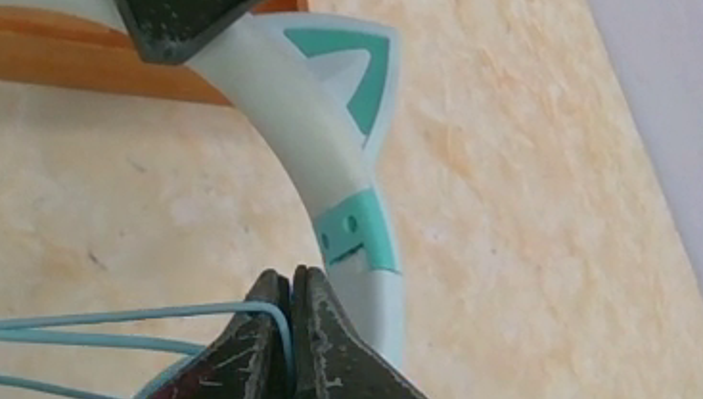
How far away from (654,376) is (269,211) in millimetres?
363

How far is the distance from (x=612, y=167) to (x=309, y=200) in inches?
19.39

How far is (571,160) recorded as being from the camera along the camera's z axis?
2.082ft

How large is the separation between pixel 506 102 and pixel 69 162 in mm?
337

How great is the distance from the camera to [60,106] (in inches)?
14.43

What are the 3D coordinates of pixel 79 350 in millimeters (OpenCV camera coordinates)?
(-115, 63, 347)

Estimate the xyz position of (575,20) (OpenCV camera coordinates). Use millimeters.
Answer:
(185, -149, 691)

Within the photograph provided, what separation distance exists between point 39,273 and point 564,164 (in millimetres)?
409

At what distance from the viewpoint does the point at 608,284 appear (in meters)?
0.627

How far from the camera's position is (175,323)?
380 millimetres

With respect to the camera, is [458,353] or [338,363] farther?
[458,353]

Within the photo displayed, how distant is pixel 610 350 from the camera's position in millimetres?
605

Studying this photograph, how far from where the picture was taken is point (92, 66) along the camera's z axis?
35.1cm

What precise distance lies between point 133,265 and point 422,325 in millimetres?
185

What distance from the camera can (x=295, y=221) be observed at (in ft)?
1.449

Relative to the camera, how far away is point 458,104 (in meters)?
0.559

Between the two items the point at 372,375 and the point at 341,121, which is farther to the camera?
the point at 341,121

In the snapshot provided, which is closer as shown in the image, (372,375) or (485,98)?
(372,375)

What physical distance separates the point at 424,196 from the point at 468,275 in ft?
0.188

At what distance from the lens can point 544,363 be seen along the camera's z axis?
553 millimetres

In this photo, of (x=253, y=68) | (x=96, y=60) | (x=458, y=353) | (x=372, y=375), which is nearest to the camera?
(x=372, y=375)

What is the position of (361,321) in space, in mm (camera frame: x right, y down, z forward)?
(2, 31, 212)

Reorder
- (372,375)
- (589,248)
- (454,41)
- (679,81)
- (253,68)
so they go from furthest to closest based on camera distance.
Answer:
(679,81)
(589,248)
(454,41)
(253,68)
(372,375)
